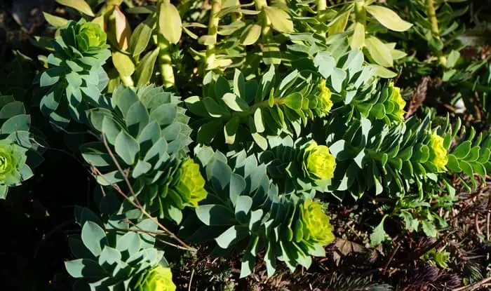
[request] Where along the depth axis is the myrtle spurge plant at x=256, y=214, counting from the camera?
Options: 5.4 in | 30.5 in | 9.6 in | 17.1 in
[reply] 30.5 in
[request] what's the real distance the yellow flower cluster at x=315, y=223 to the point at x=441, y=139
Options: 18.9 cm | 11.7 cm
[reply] 18.9 cm
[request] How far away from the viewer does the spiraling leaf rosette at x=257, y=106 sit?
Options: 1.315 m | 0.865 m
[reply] 0.865 m
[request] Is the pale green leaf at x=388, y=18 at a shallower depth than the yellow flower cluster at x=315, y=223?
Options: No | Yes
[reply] No
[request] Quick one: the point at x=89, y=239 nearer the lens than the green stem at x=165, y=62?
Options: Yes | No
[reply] Yes
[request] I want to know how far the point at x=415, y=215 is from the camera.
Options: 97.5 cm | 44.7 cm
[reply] 97.5 cm
